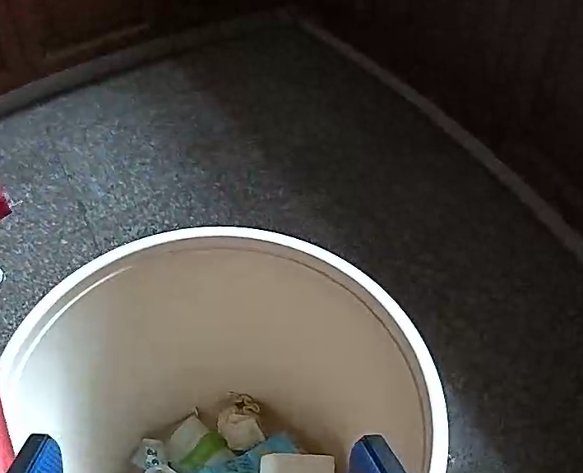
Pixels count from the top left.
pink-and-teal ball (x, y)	not found
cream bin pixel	(428, 390)
